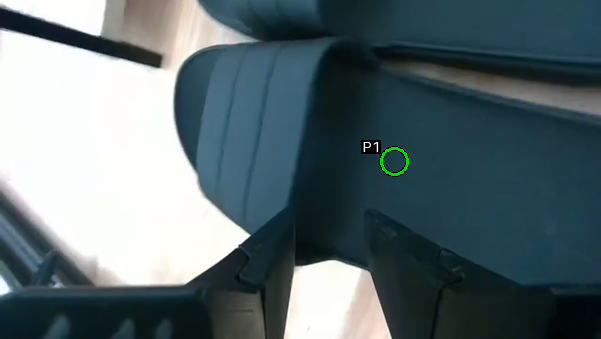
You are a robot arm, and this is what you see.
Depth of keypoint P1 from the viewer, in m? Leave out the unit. 0.127
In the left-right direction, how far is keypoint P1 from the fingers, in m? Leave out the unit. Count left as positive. -0.028
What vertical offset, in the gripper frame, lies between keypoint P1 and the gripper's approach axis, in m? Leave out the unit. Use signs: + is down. -0.016
